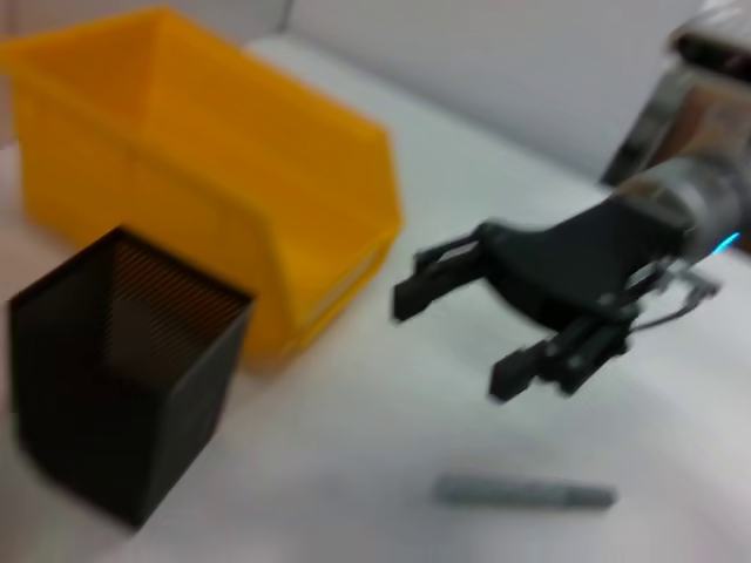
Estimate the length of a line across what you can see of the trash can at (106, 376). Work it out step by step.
Actual size ≈ 11.5 cm
Edges: (52, 478), (171, 257)
Size in pixels = √((171 − 52)² + (478 − 257)²) = 251 px
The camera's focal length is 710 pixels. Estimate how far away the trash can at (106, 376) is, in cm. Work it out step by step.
Distance = focal length × actual size ÷ size in pixels = 710 × 11.5 ÷ 251 = 32.5 cm
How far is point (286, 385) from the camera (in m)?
0.421
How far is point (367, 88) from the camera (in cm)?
80.0
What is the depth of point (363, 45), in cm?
80.6
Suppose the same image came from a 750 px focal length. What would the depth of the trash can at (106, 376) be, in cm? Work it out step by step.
Distance = focal length × actual size ÷ size in pixels = 750 × 11.5 ÷ 251 = 34.4 cm
